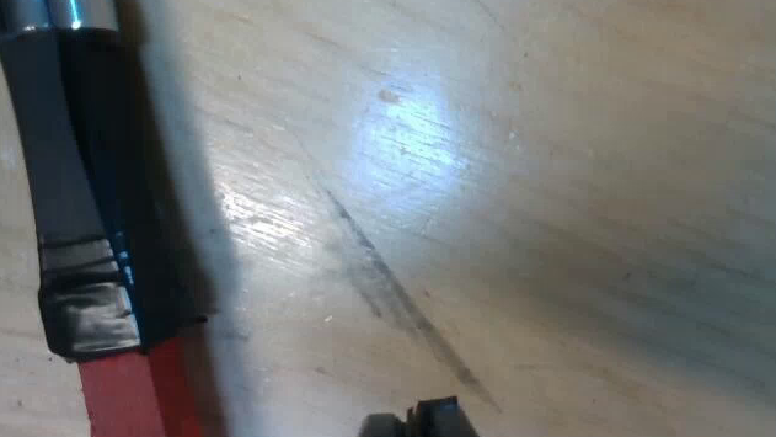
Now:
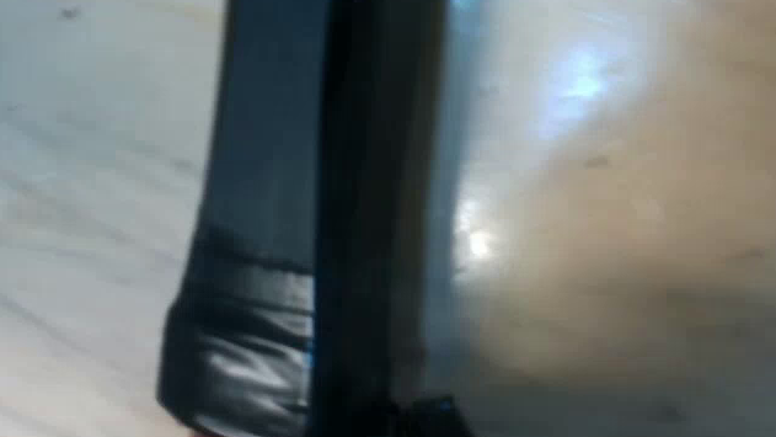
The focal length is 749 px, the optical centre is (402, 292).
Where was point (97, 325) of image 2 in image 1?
out of view
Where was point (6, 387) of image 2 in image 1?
out of view
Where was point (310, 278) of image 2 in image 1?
moved
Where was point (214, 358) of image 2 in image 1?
moved
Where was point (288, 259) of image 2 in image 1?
moved
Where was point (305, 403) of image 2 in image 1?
moved
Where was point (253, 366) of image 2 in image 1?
moved
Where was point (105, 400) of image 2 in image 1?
out of view
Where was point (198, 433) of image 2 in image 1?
on the gripper
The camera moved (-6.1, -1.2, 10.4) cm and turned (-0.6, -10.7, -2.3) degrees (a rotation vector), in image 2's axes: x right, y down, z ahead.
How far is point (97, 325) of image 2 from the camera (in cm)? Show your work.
In image 1: out of view, so can't triangulate
Depth ≈ 13.4 cm
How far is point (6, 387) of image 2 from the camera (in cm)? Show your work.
In image 1: out of view, so can't triangulate
Depth ≈ 14.7 cm
